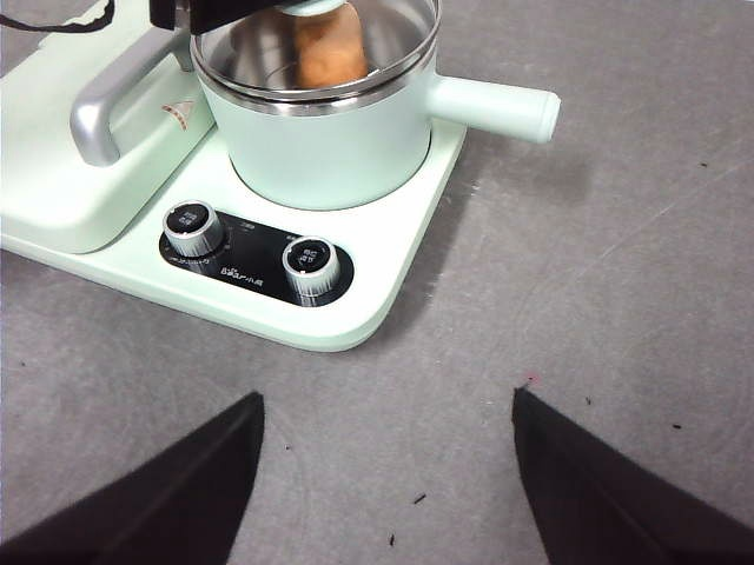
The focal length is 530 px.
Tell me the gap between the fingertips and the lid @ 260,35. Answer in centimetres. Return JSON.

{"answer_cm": 33.3}

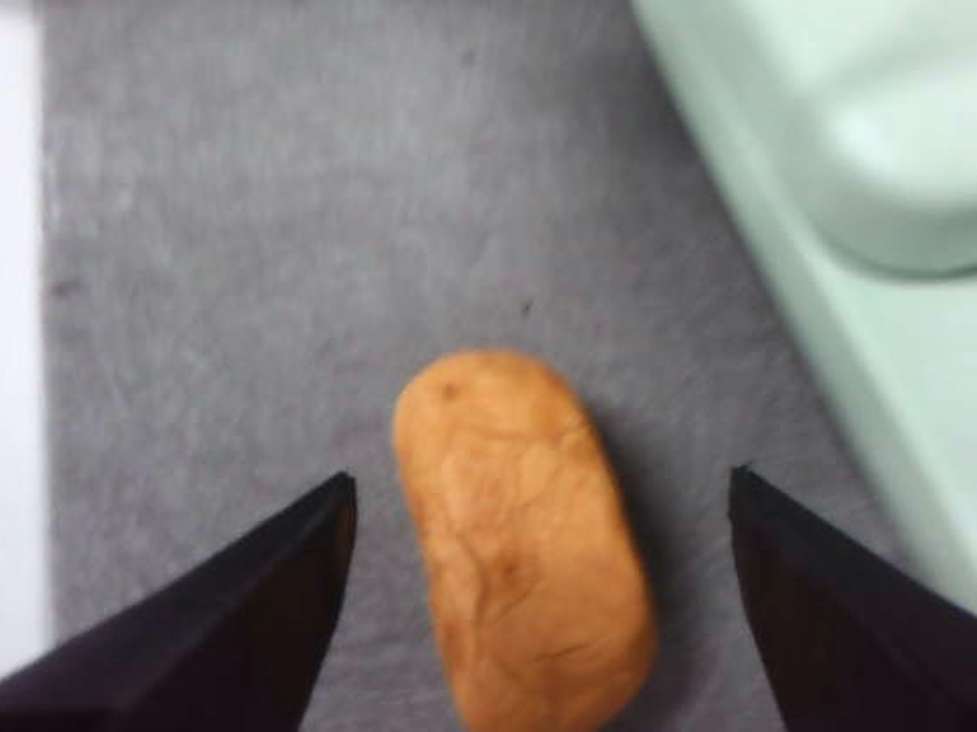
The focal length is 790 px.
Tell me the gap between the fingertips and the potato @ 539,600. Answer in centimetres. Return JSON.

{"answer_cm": 5.2}

